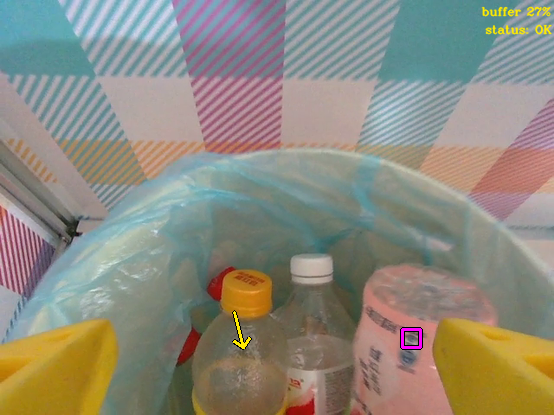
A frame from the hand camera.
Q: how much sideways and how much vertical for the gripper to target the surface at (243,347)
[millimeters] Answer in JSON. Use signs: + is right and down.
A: {"right_mm": -17, "down_mm": 88}
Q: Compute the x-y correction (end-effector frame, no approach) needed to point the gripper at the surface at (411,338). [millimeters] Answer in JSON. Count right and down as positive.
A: {"right_mm": 59, "down_mm": 41}
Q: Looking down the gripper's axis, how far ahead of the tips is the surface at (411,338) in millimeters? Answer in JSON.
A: {"value_mm": 37}
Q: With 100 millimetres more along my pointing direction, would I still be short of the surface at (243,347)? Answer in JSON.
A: {"value": false}
